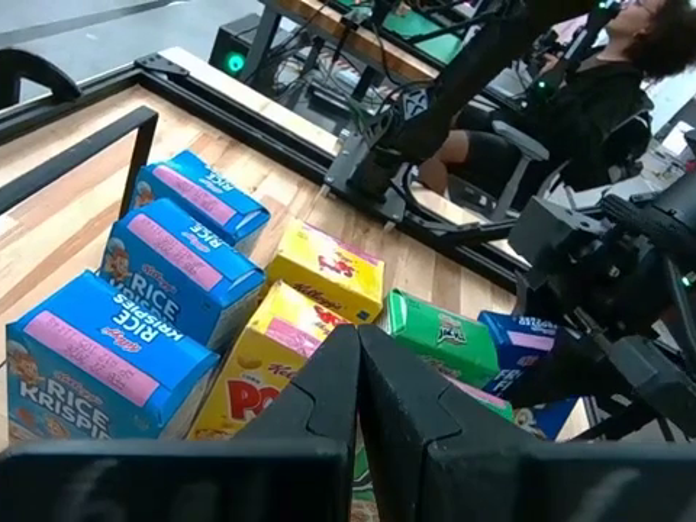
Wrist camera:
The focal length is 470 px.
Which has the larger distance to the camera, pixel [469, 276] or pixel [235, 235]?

pixel [469, 276]

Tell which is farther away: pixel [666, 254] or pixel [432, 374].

pixel [666, 254]

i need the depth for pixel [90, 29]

2499 millimetres

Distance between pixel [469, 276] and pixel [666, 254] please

420 millimetres

